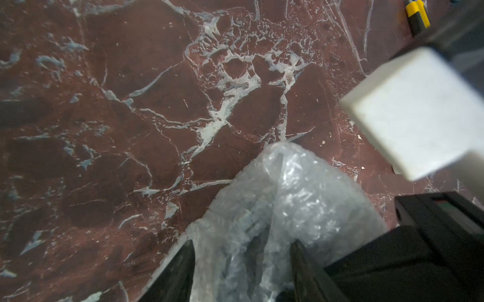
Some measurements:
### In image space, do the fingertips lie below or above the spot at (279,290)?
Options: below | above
above

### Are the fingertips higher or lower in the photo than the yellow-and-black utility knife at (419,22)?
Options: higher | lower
lower

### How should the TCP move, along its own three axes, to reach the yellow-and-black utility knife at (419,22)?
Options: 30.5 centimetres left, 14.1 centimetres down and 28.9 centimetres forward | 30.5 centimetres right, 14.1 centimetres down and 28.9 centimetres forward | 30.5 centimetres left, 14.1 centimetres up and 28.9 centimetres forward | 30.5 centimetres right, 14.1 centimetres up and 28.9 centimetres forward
30.5 centimetres right, 14.1 centimetres up and 28.9 centimetres forward

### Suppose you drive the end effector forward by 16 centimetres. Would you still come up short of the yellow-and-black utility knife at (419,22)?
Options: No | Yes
Yes

